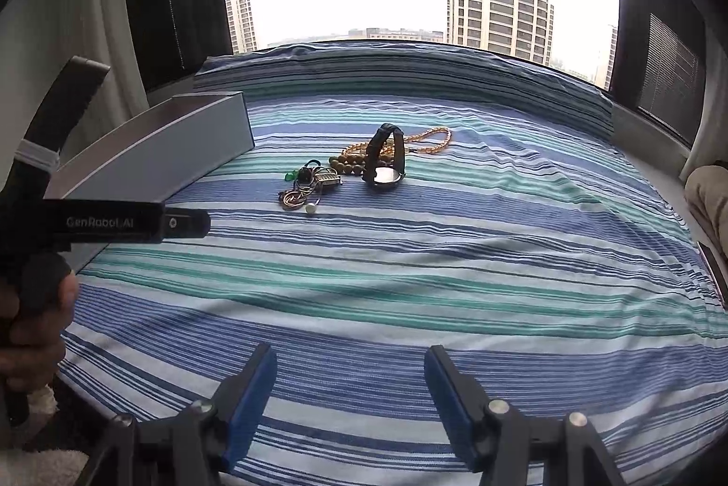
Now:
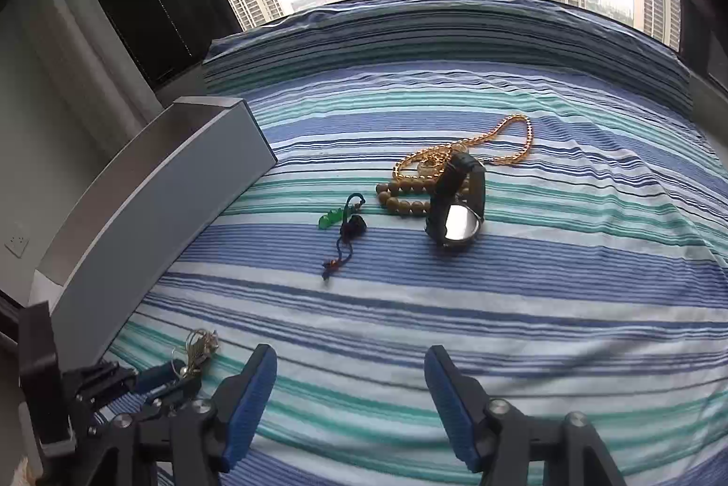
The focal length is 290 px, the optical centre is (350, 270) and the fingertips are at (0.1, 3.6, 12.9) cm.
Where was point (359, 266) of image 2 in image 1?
[313, 199]
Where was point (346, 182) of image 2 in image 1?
[307, 158]
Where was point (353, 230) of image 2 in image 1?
[310, 180]
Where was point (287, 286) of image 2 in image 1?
[257, 209]
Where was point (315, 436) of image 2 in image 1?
[271, 294]
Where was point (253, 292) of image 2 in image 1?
[229, 215]
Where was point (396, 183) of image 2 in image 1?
[344, 157]
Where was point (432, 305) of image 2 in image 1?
[365, 216]
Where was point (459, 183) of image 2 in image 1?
[385, 140]
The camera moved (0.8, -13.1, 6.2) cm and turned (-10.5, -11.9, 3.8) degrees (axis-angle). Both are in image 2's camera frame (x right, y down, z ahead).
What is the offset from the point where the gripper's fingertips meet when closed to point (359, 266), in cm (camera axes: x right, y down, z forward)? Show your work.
Same point in image 1: (313, 199)
Lens distortion: small
Without the rotation = (313, 199) rotated by (10.5, 11.9, -3.8) degrees = (366, 141)
Parallax in y = 141 - 266 = -125 px
Pixels from centre = 141 - 270 = -129 px
Depth = (focal length × move down - pixels from centre × move ahead) / parallax = (290 × (-13.1) - (-129) × 6.2) / (-125) = (-3799 - (-799.8)) / (-125) = -2999.2 / (-125) = 24.0 cm
Right of the camera = (x - centre x) × depth / focal length = (359 - 350) × 24.0 / 290 = 0.7 cm
Down from the camera = (y - centre y) × depth / focal length = (266 - 270) × 24.0 / 290 = -0.3 cm
Offset = (right, down, depth) - fingertips = (0.7, -0.3, 24.0) - (0.1, 3.6, 12.9) = (0.6, -3.9, 11.1) cm
Would the fingertips close on that exact spot? no
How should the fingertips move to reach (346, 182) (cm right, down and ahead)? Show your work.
Same point in image 1: (307, 158)
Lens distortion: too large to triangulate
Estimated depth ≈ 28.7 cm
Right of the camera ≈ -0.4 cm
Down from the camera ≈ -9.0 cm
Offset = (right, down, depth) - fingertips = (-0.4, -9.0, 28.7) - (0.1, 3.6, 12.9) = (-0.5, -12.6, 15.8) cm
Would the fingertips close on that exact spot? no
